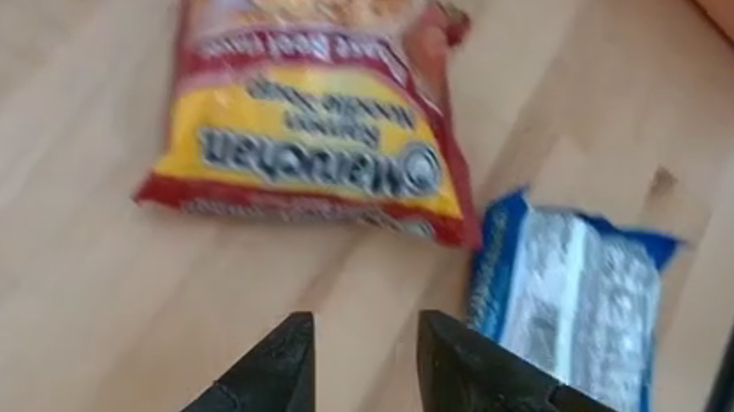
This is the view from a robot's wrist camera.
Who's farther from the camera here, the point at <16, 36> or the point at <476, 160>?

The point at <476, 160>

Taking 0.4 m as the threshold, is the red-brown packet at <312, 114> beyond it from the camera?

No

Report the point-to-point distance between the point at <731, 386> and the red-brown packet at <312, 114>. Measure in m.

Approx. 0.293 m

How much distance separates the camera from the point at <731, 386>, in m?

Approx. 0.338 m

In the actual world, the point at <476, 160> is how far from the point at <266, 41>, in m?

Approx. 0.128 m

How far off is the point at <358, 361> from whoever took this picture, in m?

Approx. 0.247 m

